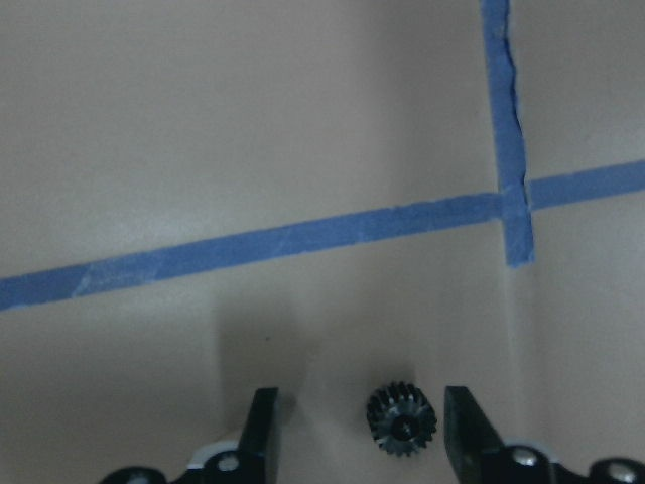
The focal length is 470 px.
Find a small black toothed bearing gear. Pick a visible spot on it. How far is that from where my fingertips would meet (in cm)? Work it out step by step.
Where the fingertips would meet: pixel (361, 411), depth: about 16.0 cm
Small black toothed bearing gear: pixel (402, 419), depth: about 15.2 cm
Ahead = object depth - fingertip depth = 15.2 - 16.0 = -0.8 cm
Right of the fingertips: about 1.3 cm
Down from the fingertips: about 0.0 cm
Distance = sqrt(ahead^2 + right^2 + down^2) = sqrt((-0.8)^2 + 1.3^2 + 0.0^2) = 1.5 cm
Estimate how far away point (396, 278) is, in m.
0.155
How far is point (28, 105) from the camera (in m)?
0.138
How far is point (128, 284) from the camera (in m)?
0.148
